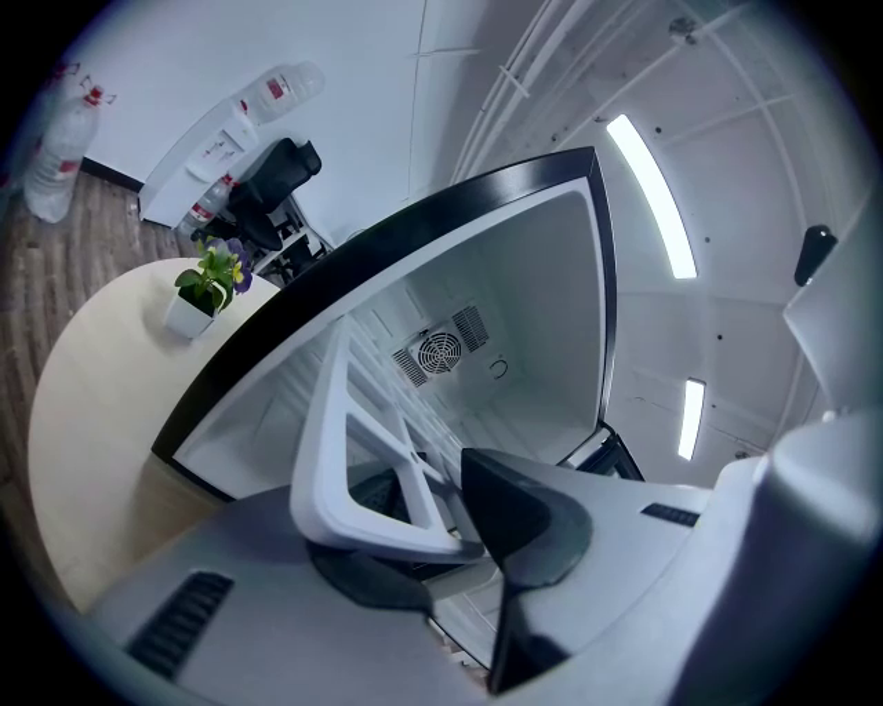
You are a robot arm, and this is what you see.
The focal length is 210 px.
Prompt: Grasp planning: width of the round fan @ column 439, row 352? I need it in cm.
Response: 7.6 cm

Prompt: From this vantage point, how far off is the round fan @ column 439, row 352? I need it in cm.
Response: 36.6 cm

